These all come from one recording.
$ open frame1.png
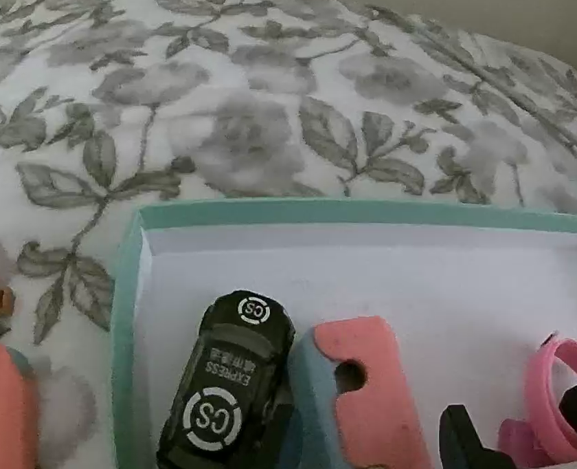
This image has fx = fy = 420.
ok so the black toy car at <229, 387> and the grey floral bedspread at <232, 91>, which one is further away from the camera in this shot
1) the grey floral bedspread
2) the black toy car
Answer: 1
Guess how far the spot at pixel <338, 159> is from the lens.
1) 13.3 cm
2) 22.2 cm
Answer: 2
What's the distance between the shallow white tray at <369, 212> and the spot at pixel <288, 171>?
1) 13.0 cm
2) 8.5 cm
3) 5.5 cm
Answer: 3
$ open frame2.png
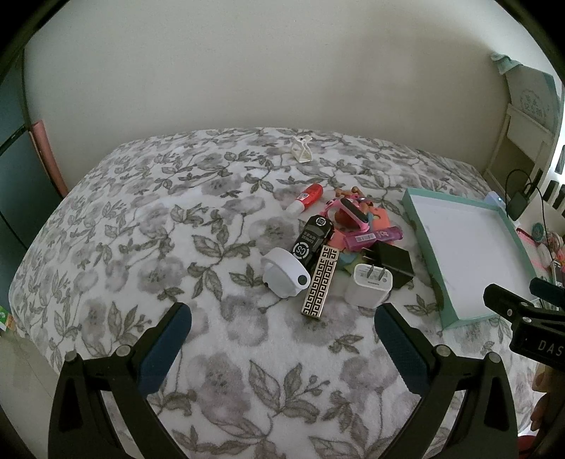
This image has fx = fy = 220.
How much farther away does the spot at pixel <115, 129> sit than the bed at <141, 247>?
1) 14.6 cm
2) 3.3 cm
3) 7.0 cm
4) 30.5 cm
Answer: 4
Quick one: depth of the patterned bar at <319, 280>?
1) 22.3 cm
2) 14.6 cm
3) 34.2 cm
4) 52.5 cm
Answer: 1
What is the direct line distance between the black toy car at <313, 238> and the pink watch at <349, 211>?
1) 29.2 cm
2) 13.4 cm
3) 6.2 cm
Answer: 3
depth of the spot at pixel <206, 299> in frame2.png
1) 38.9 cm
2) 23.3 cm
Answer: 2
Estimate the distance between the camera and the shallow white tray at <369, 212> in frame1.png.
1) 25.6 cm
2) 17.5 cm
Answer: 2
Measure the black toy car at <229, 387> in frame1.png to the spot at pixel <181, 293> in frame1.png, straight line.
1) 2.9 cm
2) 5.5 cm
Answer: 2
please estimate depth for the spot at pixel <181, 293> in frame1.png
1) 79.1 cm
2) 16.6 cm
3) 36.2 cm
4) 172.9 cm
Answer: 2
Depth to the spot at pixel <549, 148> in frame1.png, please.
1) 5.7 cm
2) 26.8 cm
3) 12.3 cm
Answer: 2
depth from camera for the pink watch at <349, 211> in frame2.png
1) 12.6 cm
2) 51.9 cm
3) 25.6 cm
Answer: 3
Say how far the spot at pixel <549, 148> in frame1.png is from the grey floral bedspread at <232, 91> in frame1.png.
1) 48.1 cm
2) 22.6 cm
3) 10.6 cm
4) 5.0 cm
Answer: 2
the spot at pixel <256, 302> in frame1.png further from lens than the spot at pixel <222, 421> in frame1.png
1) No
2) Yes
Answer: 2
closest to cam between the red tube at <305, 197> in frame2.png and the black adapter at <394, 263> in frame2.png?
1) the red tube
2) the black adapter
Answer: 2
